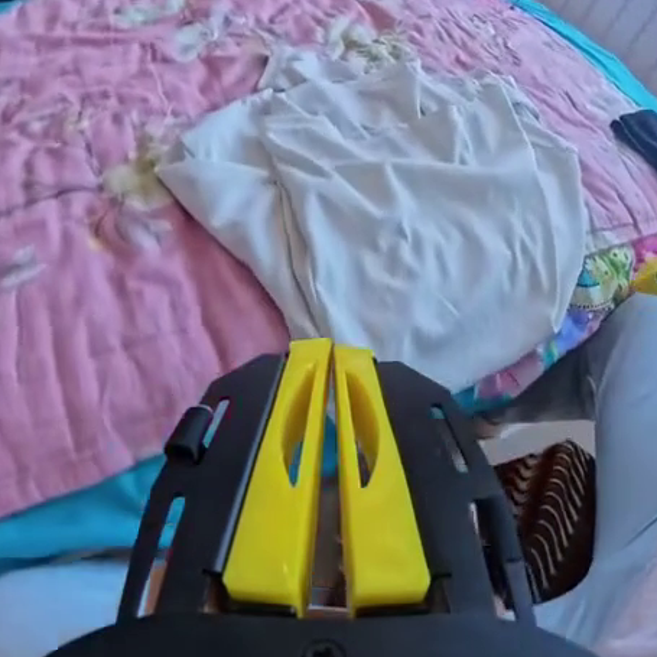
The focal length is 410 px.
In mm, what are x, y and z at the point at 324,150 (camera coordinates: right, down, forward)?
(-6, -211, 461)

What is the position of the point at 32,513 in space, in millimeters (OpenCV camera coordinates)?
(-257, 157, 277)

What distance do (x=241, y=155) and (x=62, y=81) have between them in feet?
1.122

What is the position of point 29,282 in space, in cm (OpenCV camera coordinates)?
(-27.9, -4.4, 32.1)

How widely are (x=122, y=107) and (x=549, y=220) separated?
0.584m

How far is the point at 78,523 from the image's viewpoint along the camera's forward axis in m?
0.293

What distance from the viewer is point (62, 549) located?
28.6 centimetres

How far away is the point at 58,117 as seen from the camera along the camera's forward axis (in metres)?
0.423

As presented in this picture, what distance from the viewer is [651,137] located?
0.716 m

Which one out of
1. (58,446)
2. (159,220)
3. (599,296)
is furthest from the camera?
(599,296)

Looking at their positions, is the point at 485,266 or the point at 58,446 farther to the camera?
the point at 485,266

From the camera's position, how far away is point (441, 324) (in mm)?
407

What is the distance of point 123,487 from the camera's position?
30.7cm

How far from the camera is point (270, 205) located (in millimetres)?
399

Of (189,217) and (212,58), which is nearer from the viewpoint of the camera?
(189,217)

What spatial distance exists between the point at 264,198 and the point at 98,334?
0.206 metres

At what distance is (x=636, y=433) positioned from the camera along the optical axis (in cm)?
37.7

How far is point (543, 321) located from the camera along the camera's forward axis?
0.465 m

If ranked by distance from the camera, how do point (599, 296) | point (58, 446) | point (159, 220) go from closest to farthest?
point (58, 446) → point (159, 220) → point (599, 296)

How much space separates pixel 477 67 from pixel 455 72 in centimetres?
9.8

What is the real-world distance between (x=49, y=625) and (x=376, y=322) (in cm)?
40.4

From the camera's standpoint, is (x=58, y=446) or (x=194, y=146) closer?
(x=58, y=446)

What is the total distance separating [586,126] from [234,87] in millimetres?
718
